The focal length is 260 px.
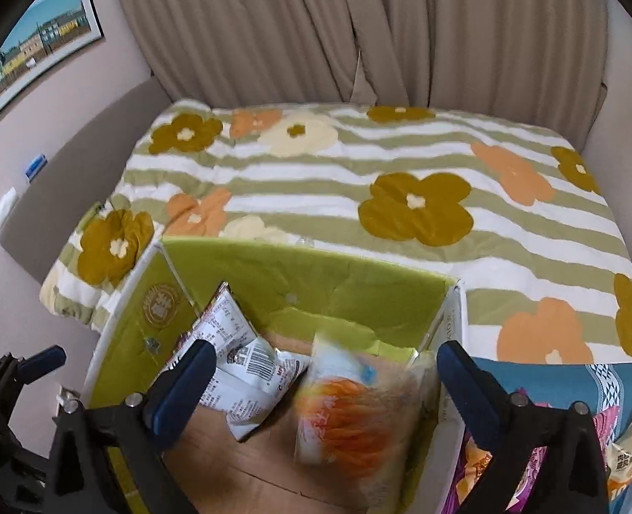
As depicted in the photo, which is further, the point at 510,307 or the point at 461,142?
the point at 461,142

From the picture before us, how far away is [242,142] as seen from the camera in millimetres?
889

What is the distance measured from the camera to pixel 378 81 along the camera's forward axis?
928 millimetres

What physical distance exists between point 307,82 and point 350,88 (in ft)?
0.709

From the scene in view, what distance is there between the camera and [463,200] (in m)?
0.525

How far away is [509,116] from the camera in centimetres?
86.8

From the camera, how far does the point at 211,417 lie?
0.224 meters

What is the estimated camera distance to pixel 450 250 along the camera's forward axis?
1.546 ft

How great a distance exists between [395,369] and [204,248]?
0.204 m

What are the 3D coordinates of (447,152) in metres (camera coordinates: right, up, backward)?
(0.372, 0.304, -0.639)

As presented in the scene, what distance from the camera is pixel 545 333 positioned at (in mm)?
329

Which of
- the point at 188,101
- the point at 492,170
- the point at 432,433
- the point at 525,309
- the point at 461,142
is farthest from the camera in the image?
the point at 188,101

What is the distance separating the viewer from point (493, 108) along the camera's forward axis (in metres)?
0.877

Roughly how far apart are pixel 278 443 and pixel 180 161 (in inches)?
34.91

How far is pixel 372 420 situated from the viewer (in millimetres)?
133

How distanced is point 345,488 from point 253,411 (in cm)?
11.6

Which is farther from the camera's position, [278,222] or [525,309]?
[278,222]

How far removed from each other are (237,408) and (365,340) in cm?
13.2

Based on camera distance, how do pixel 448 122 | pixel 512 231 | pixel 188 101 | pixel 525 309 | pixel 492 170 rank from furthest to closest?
pixel 188 101
pixel 448 122
pixel 492 170
pixel 512 231
pixel 525 309

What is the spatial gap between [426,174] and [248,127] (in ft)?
2.371

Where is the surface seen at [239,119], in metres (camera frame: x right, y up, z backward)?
(-0.327, 0.591, -0.977)

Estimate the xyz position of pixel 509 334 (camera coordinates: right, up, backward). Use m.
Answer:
(0.322, -0.125, -0.334)
